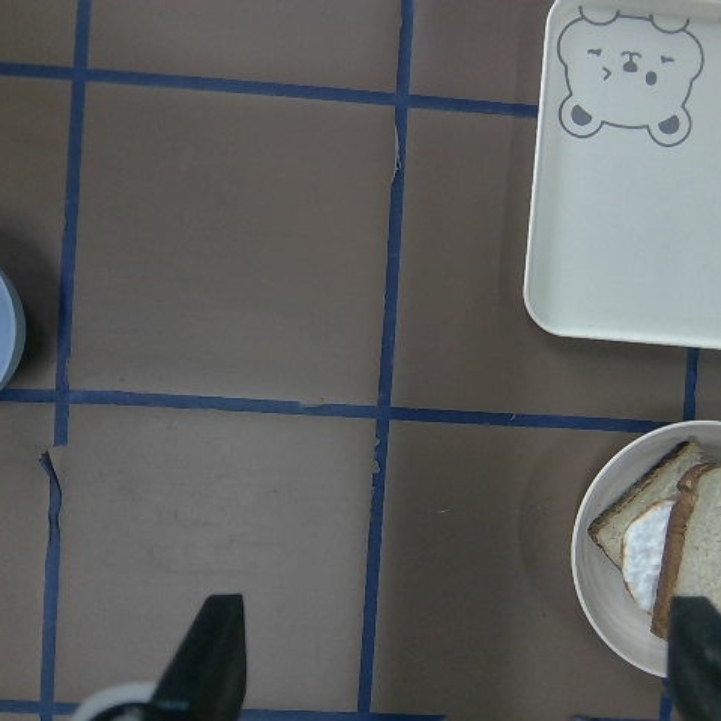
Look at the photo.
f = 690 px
Input: Suppose the plate at (612, 612) gets flicked horizontally so it crosses the whole picture before leaving. Does it go right or left?
Output: left
Input: Would you need to add to the plate at (612, 612)'s x-coordinate to reach the centre's x?
Output: no
